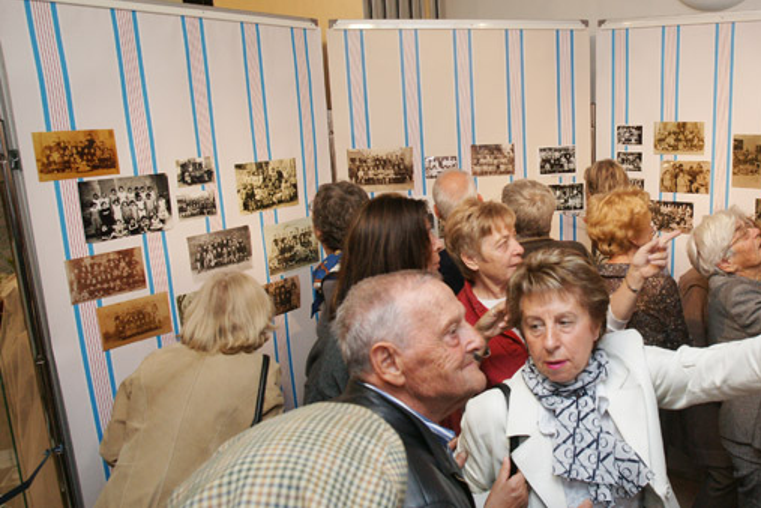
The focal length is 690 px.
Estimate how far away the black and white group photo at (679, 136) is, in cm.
431.6
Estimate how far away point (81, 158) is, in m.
3.02
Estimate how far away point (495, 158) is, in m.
4.57
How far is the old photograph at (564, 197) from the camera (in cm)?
476.6
